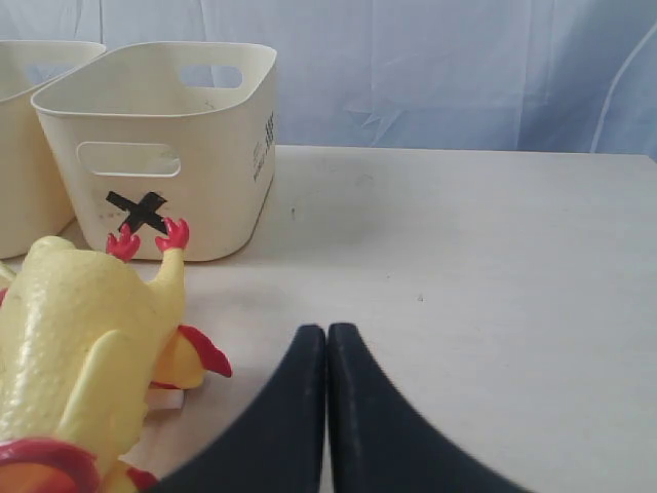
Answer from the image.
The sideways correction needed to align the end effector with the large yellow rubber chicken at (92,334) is 10 cm to the left.
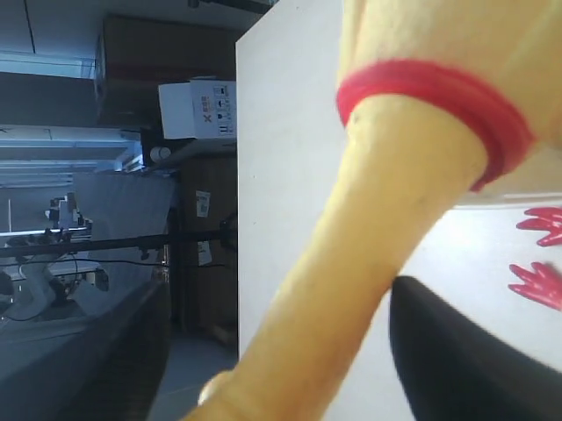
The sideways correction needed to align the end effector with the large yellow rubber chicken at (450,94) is 4 cm to the right.
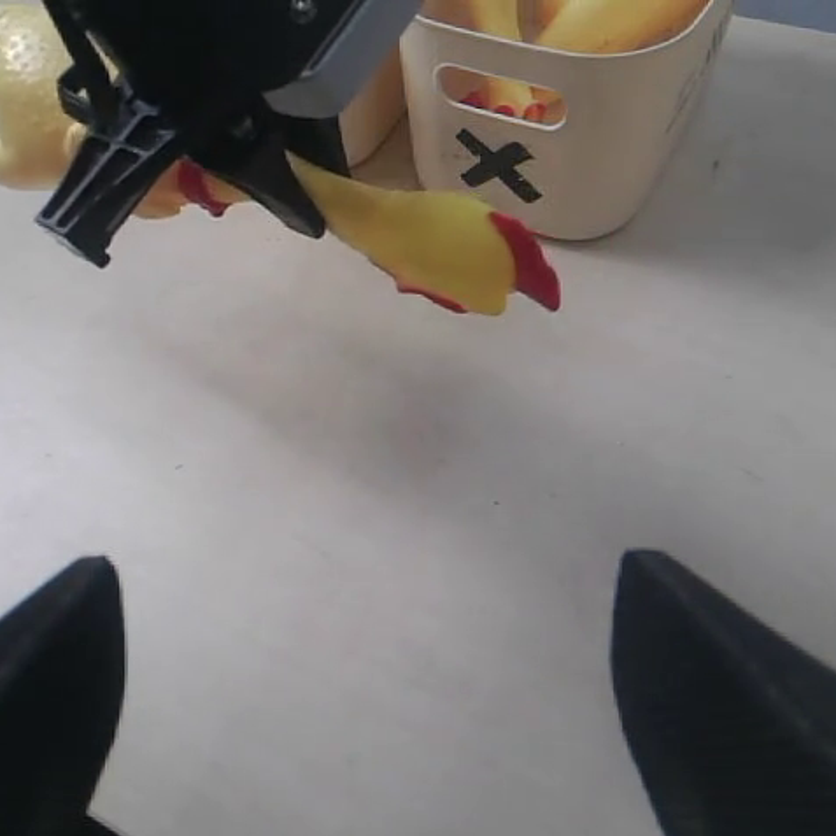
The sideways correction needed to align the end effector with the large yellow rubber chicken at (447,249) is 3 cm to the right.
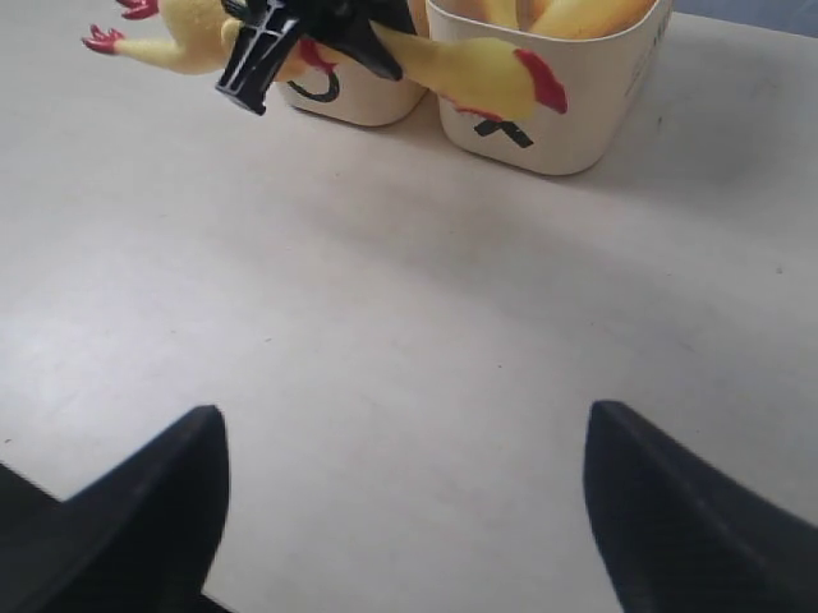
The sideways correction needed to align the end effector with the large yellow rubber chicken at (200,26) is 12 cm to the left.
